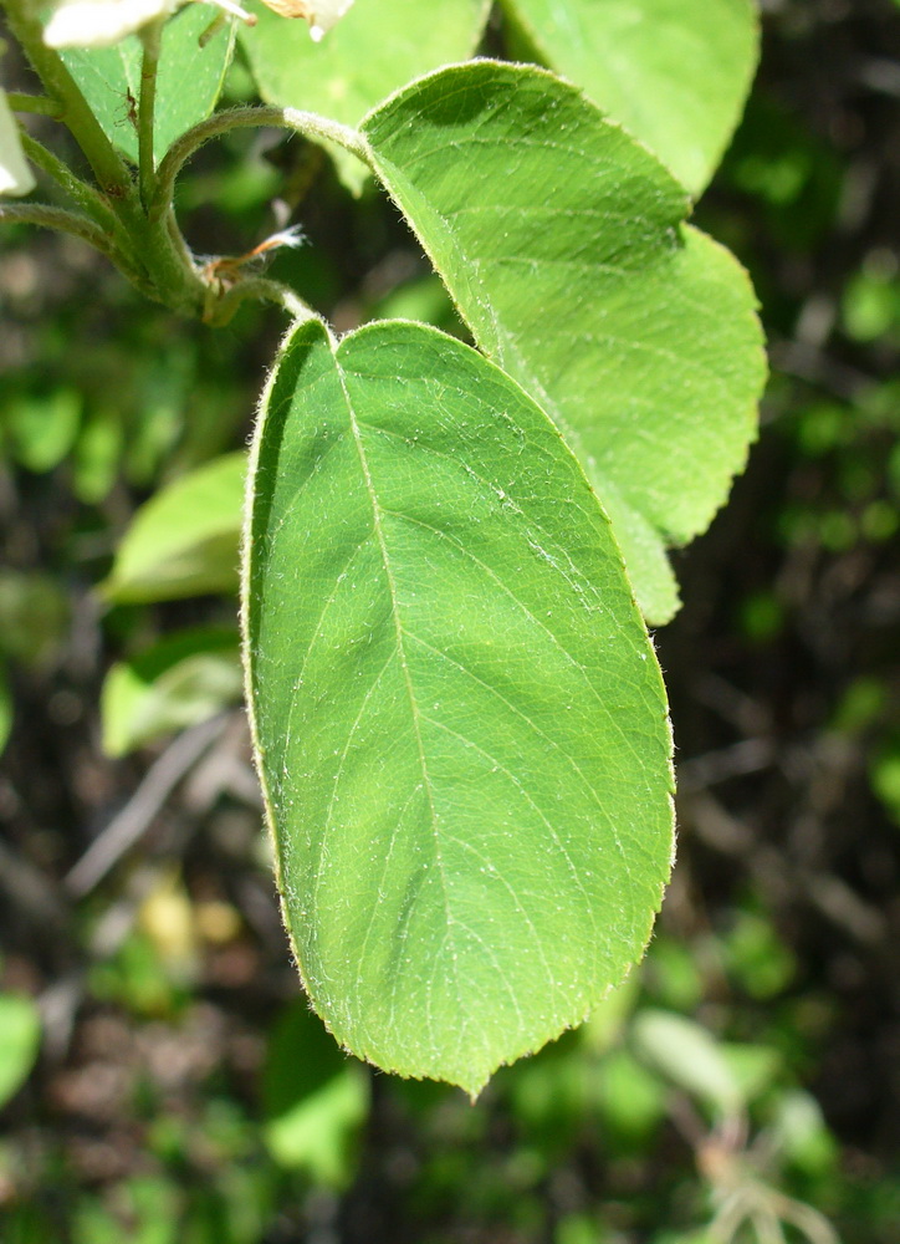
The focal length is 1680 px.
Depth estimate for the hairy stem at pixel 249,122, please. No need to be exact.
The hairy stem at pixel 249,122 has a depth from the camera of 4 inches.
